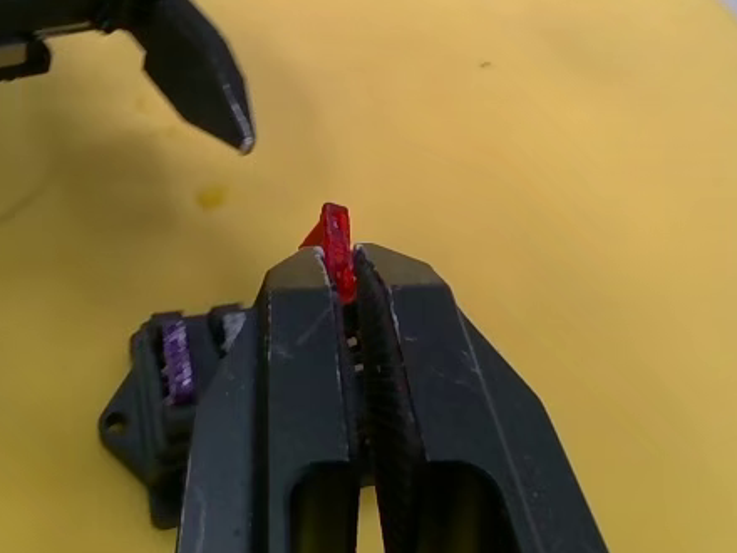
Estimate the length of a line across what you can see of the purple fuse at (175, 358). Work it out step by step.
Actual size ≈ 1.9 cm
Edges: (172, 324), (181, 404)
Size in the image = √((181 − 172)² + (404 − 324)²) = 81 px
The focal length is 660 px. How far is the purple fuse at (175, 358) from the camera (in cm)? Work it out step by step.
Distance from the camera = focal length × actual size / size in the image = 660 × 1.9 / 81 = 15.5 cm
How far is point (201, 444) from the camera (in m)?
0.062
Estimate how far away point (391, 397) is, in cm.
6.9
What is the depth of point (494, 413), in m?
0.064
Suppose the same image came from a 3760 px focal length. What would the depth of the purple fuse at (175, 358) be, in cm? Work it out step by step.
Distance from the camera = focal length × actual size / size in the image = 3760 × 1.9 / 81 = 88.2 cm
